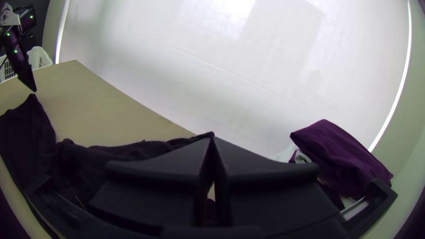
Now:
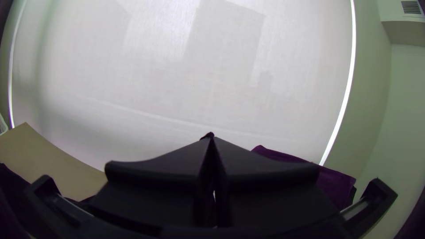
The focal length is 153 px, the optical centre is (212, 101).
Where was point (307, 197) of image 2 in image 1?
on the gripper
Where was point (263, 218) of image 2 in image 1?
on the gripper
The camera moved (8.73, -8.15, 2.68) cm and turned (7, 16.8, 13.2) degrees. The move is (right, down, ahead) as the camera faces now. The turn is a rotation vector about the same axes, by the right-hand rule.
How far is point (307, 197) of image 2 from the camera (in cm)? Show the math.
In image 1: it moves with the camera, so can't triangulate
Estimated depth ≈ 3.2 cm
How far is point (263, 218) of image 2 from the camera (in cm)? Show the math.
In image 1: it moves with the camera, so can't triangulate
Estimated depth ≈ 2.8 cm
